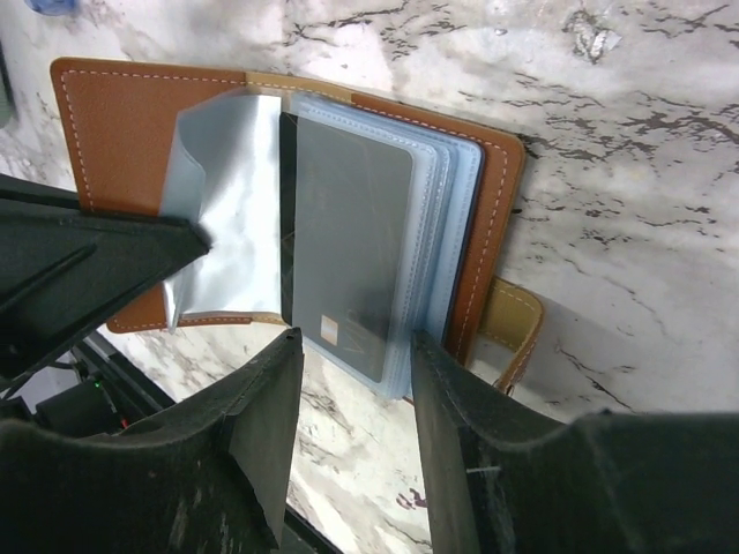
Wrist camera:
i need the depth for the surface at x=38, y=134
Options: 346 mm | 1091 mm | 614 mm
346 mm
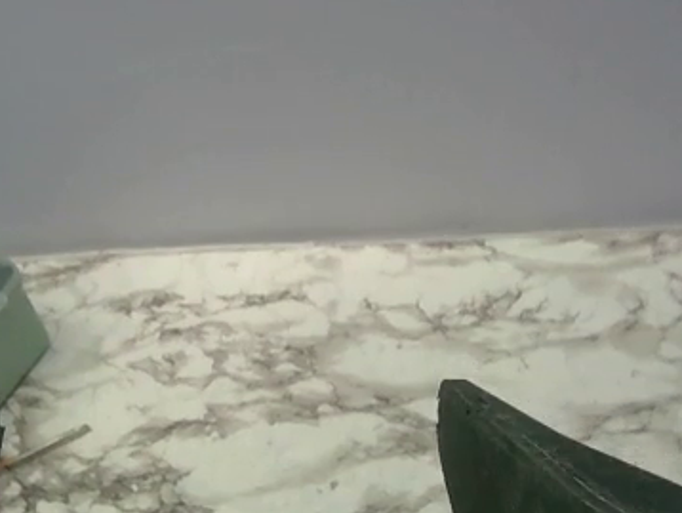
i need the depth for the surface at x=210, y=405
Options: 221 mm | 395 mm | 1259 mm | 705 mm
705 mm
